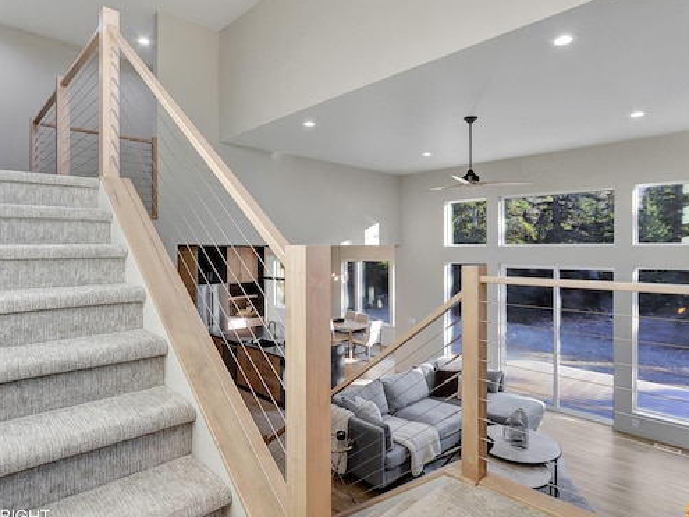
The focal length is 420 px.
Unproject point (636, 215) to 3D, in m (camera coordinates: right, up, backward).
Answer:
(4.00, 0.60, -5.77)

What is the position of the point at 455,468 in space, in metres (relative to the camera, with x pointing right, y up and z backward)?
(0.54, -1.02, -2.08)

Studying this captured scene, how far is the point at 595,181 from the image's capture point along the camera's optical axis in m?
6.00

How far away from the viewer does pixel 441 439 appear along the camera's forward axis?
499cm

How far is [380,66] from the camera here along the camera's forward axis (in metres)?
3.30

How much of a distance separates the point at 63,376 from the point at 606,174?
663 centimetres

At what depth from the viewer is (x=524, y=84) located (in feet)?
11.3

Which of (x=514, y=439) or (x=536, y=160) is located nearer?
(x=514, y=439)

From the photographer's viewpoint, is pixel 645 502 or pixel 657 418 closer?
pixel 645 502

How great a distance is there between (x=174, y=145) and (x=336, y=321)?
18.2 ft

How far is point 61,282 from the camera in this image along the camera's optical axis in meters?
1.79

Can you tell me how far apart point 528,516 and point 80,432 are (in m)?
1.69

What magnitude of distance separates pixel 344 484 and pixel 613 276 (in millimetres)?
4639

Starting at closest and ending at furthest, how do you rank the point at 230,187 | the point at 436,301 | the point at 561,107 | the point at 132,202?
the point at 230,187 < the point at 132,202 < the point at 561,107 < the point at 436,301

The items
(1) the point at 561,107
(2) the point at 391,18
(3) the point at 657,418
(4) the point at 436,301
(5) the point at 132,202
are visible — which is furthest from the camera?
(4) the point at 436,301

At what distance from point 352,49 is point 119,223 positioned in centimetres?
248

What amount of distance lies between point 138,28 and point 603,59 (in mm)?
5027

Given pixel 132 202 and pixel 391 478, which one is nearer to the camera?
pixel 132 202

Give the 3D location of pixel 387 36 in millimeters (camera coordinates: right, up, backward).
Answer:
(338, 1739, -3248)

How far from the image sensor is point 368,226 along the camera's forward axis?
7552mm

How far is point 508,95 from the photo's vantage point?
3739 mm

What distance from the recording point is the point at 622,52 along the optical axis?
2888mm

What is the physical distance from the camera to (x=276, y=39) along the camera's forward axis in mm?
4317
